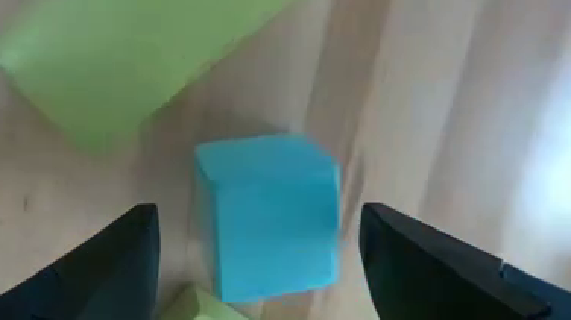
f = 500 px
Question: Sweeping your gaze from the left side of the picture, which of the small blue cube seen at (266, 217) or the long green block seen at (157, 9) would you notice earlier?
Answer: The long green block.

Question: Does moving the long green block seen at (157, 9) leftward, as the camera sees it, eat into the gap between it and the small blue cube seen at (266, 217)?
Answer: No.

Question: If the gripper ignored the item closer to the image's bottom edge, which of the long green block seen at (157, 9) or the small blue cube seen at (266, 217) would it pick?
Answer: The long green block.

